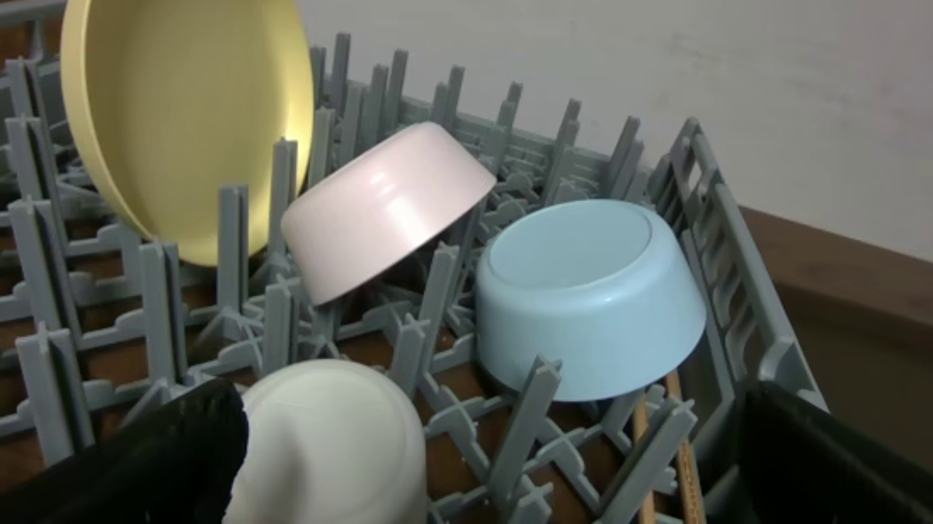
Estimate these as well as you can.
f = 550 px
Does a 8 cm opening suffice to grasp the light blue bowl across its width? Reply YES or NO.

NO

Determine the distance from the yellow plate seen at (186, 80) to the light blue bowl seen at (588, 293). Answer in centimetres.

23.9 cm

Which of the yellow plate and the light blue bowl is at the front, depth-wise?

The light blue bowl

